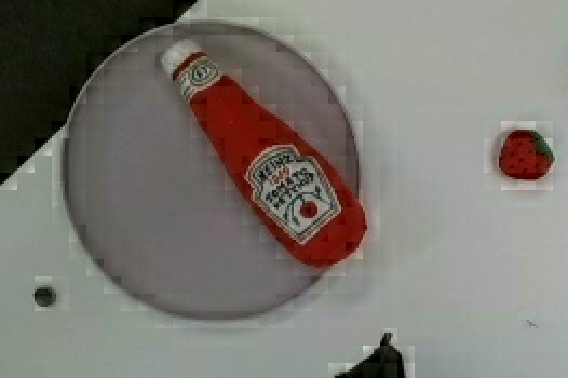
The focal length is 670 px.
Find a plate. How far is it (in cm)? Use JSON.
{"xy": [132, 227], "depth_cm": 53.0}
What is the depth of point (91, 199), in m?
0.527
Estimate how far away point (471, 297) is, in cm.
56.0
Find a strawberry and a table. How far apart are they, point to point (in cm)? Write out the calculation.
Strawberry: pixel (525, 154), depth ≈ 55.7 cm
Table: pixel (458, 249), depth ≈ 56.0 cm
Offset in the image plane ≈ 9.7 cm
Depth offset = 56.0 − 55.7 = 0.3 cm
Straight-line distance = √(offset in the image plane² + depth offset²) = √(9.7² + 0.3²) = 9.7 cm
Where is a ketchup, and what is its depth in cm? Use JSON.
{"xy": [264, 163], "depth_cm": 47.3}
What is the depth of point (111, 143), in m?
0.523
